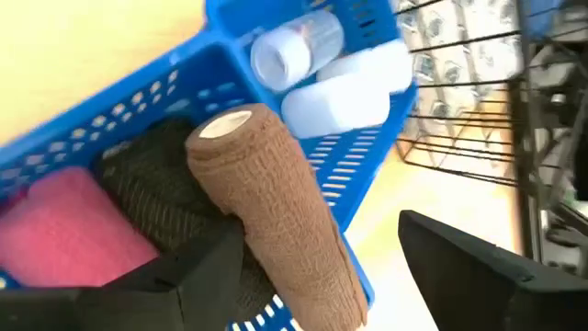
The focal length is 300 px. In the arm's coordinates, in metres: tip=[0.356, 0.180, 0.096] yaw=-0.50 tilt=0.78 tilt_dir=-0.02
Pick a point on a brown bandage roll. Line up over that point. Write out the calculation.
Brown bandage roll: at (275, 221)
Going straight down, the gripper lands at: (322, 220)
Offset right in the picture ≈ -0.018 m
Offset up in the picture ≈ 0.002 m
Picture right, in the arm's axes = (cos(yaw), sin(yaw)) = (cos(-0.50), sin(-0.50)) = (0.878, -0.479)
Picture up, in the arm's axes = (-sin(yaw), cos(yaw)) = (0.479, 0.878)
Move = offset right × picture right + offset up × picture up = -0.018 × (0.878, -0.479) + 0.002 × (0.479, 0.878) = (-0.015, 0.010) m
Target = tip + move = (0.356, 0.180) + (-0.015, 0.010) = (0.341, 0.190) m
Length of the move = √((-0.015)² + 0.010²) = 0.018 m
Lined up before moving (within 0.02 m)? 0.018 < 0.02, so yes
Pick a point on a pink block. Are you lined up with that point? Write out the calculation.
Pink block: at (63, 233)
Going straight down, the gripper lands at: (322, 220)
Offset right in the picture ≈ -0.072 m
Offset up in the picture ≈ -0.010 m
Picture right, in the arm's axes = (cos(yaw), sin(yaw)) = (cos(-0.50), sin(-0.50)) = (0.878, -0.479)
Picture up, in the arm's axes = (-sin(yaw), cos(yaw)) = (0.479, 0.878)
Move = offset right × picture right + offset up × picture up = -0.072 × (0.878, -0.479) + (-0.010) × (0.479, 0.878) = (-0.068, 0.026) m
Target = tip + move = (0.356, 0.180) + (-0.068, 0.026) = (0.288, 0.206) m
Length of the move = √((-0.068)² + 0.026²) = 0.073 m
Lined up (within 0.02 m)? 0.073 ≥ 0.02, so no
